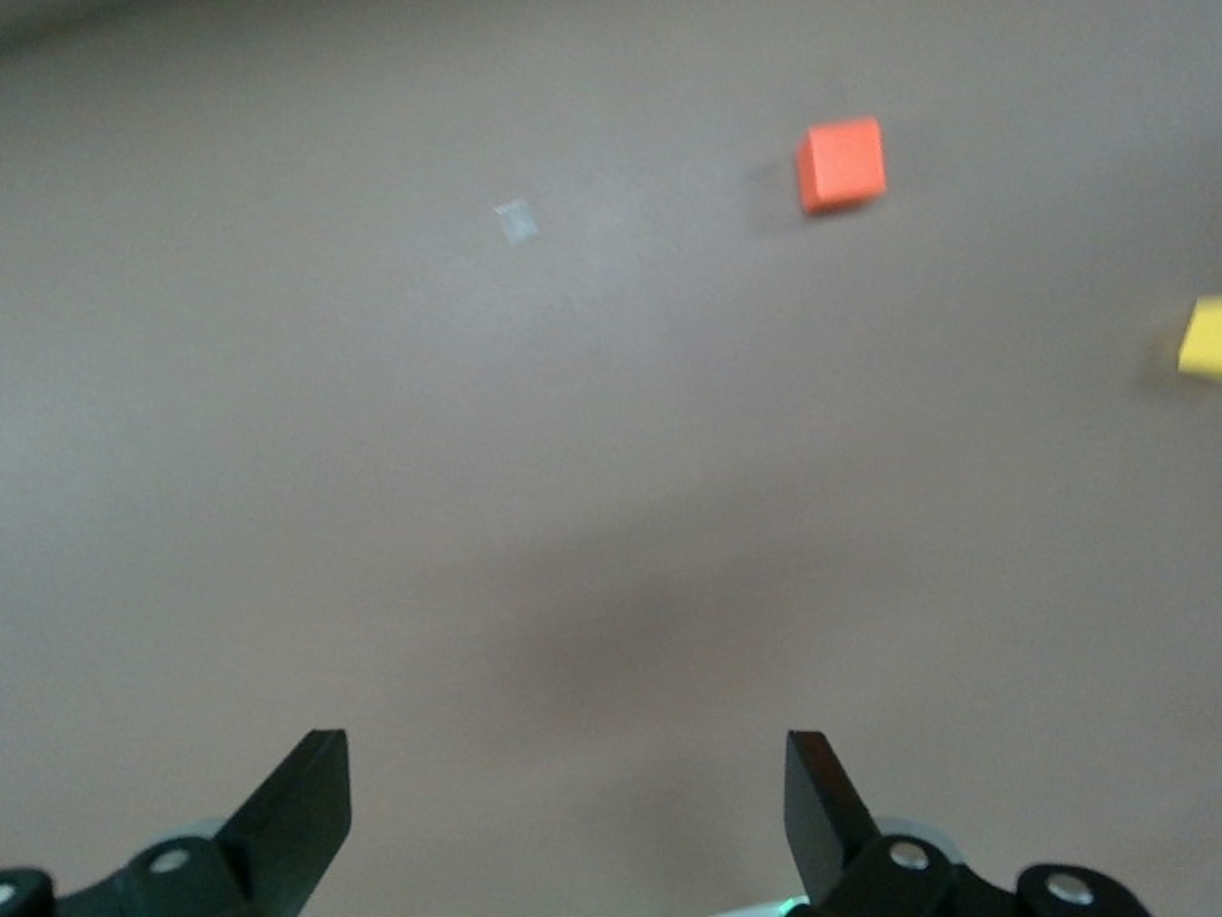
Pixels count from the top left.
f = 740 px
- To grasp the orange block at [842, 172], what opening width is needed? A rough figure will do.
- 58 mm.
